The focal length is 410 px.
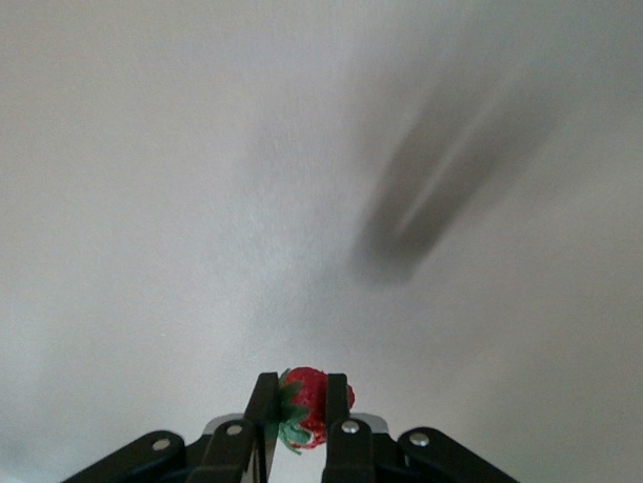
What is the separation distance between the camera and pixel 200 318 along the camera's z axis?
255 millimetres

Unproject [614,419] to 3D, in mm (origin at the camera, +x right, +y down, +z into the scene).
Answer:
(169, 103, 228)

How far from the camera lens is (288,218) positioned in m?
0.212

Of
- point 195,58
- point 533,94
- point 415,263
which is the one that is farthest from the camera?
point 415,263

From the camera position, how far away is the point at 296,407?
16.6cm

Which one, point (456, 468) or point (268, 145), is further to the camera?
point (268, 145)

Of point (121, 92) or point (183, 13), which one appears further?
point (121, 92)

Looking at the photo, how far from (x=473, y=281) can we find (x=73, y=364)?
29.5 cm

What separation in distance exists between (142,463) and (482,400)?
0.207m

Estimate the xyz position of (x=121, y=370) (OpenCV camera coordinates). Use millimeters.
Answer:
(-147, 95, 299)

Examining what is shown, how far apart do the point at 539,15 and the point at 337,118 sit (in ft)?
0.283

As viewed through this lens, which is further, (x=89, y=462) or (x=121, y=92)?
(x=89, y=462)

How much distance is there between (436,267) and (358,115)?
8.6 centimetres

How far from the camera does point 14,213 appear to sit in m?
0.247

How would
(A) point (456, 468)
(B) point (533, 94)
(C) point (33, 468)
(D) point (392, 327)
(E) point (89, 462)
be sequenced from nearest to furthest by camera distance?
(A) point (456, 468)
(B) point (533, 94)
(D) point (392, 327)
(E) point (89, 462)
(C) point (33, 468)

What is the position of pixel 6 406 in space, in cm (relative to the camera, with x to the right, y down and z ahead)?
(-27.5, 14.5, 35.7)

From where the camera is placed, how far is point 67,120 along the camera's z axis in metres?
0.210

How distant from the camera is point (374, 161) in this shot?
0.618 ft

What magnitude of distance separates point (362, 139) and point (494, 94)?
2.26 inches

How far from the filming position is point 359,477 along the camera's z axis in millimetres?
88

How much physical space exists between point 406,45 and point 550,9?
0.174 ft

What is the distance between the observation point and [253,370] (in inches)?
10.66

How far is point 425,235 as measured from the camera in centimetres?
20.0
